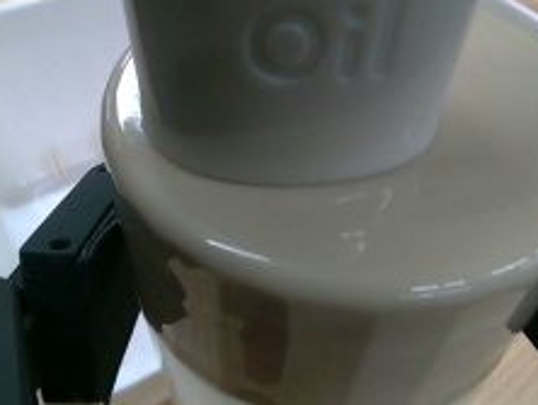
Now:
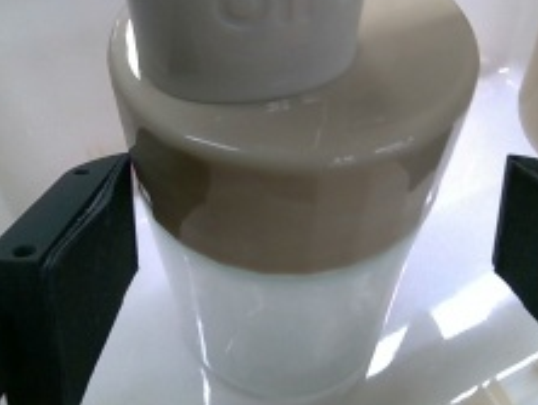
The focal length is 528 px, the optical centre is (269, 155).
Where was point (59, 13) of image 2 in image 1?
[30, 46]
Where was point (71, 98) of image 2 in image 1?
[39, 106]
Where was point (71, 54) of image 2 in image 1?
[39, 74]
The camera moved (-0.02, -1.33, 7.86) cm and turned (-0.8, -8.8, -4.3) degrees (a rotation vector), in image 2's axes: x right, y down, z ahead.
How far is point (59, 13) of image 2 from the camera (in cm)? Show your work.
Same point in image 1: (30, 46)
Lens distortion: small
Corrected for the turn = (30, 46) rotated by (0.8, 8.8, 4.3) degrees = (130, 31)
Parallax in x = 130 - 59 = 71 px
Pixels from centre = 130 - 269 = -139 px
Depth = (focal length × move right - pixels from centre × move ahead) / parallax = (528 × (-0.02) - (-139) × 7.86) / 71 = (-10.56 - (-1092.54)) / 71 = 1081.98 / 71 = 15.2 cm
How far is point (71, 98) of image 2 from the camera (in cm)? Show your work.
Same point in image 1: (39, 106)
Lens distortion: small
Corrected for the turn = (39, 106) rotated by (0.8, 8.8, 4.3) degrees = (134, 88)
Parallax in x = 134 - 71 = 63 px
Pixels from centre = 134 - 269 = -135 px
Depth = (focal length × move right - pixels from centre × move ahead) / parallax = (528 × (-0.02) - (-135) × 7.86) / 63 = (-10.56 - (-1061.1)) / 63 = 1050.54 / 63 = 16.7 cm
